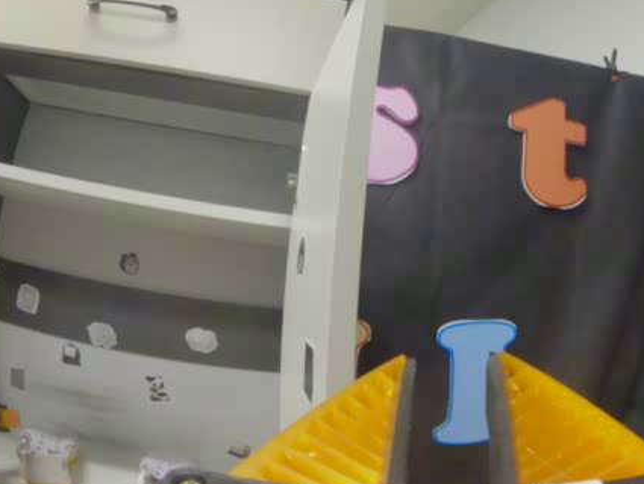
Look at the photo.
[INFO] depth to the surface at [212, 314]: 748 millimeters
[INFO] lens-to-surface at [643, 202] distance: 914 millimeters
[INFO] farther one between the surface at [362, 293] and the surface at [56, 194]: the surface at [362, 293]
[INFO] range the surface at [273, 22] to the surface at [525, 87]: 676 millimeters
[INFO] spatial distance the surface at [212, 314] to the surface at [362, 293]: 283 millimeters
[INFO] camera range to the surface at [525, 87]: 955 millimeters
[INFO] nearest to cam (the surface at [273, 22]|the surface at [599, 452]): the surface at [599, 452]
